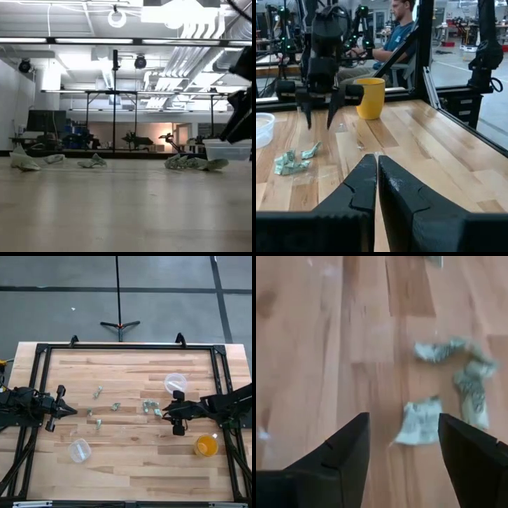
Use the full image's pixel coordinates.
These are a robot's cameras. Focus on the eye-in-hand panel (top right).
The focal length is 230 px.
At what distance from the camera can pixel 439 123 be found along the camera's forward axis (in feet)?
1.999

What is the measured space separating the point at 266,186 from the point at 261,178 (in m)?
0.025

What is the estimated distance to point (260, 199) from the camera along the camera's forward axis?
333 mm

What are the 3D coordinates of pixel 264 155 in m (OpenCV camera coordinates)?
(-0.248, 0.063, 0.453)

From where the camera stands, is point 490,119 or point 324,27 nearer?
point 324,27

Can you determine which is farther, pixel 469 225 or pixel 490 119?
pixel 490 119

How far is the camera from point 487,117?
8.895 feet

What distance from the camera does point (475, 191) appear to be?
36.5cm

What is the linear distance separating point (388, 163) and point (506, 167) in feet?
1.328

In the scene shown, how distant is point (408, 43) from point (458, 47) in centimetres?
423.8

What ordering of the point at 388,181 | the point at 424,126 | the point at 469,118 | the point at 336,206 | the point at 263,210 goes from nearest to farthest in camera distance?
the point at 336,206, the point at 388,181, the point at 263,210, the point at 424,126, the point at 469,118

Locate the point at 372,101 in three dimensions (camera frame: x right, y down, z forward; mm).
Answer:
(-27, -66, 607)

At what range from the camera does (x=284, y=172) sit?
39.9 cm

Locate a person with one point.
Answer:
[402,20]

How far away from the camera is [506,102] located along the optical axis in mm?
3204

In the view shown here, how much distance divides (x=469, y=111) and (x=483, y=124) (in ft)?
6.279

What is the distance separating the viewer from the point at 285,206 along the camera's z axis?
12.69 inches

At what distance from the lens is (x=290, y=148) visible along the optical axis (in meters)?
0.479
